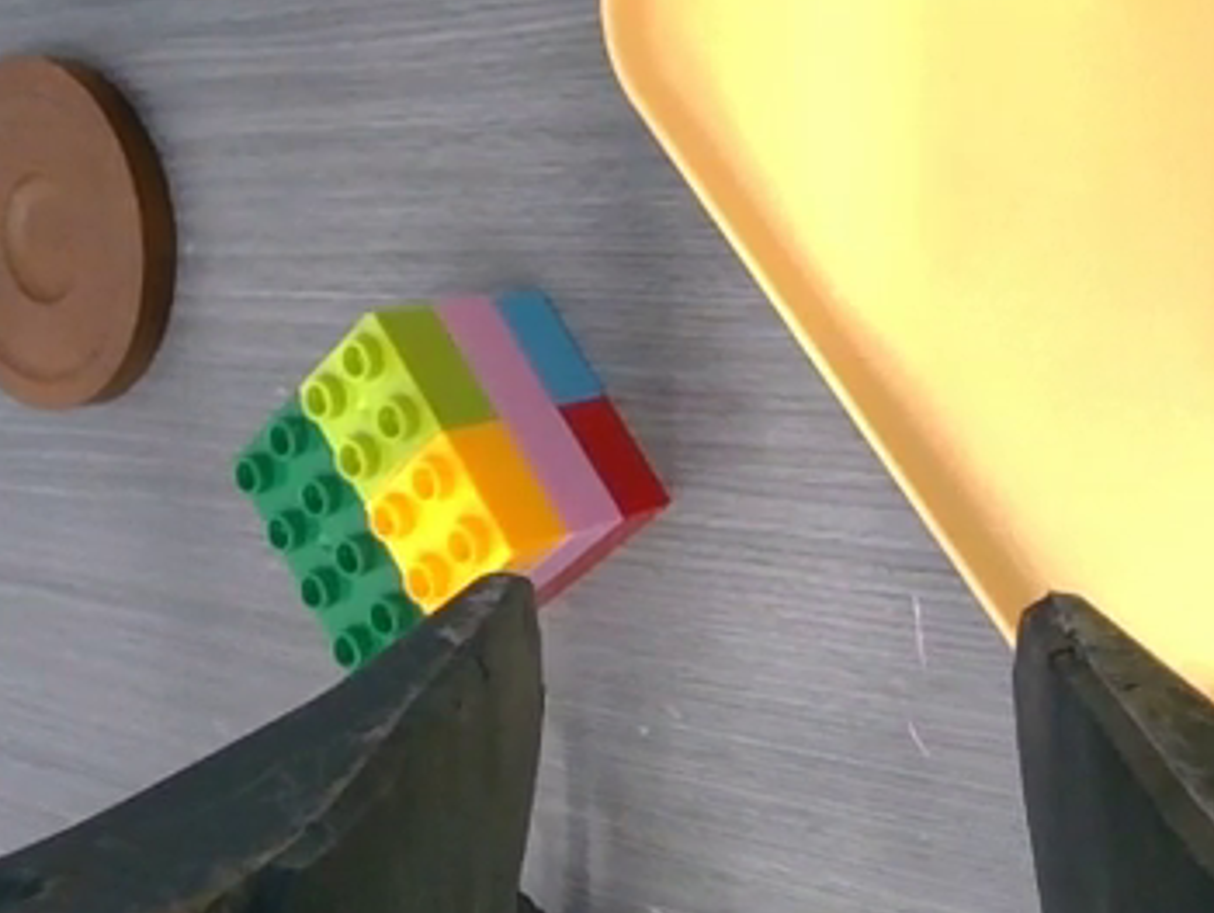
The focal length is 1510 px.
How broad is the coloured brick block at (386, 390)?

roughly 3.6 centimeters

